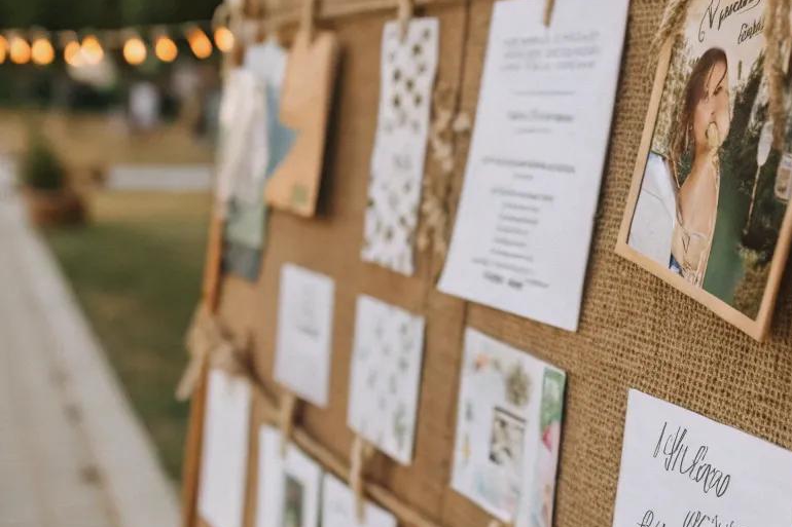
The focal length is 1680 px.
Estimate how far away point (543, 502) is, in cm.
81.7
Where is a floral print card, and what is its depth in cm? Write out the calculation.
Pixel: (400, 142)
Edges: (387, 265), (412, 19)
Size in the image = sqrt((412 - 387)**2 + (265 - 19)**2) = 247 px
True size ~ 14.5 cm
Distance = focal length * true size / size in the image = 1680 * 14.5 / 247 = 98.6 cm
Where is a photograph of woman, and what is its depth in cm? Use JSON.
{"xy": [731, 144], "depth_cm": 68.2}
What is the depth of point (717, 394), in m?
0.70
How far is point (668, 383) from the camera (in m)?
0.73
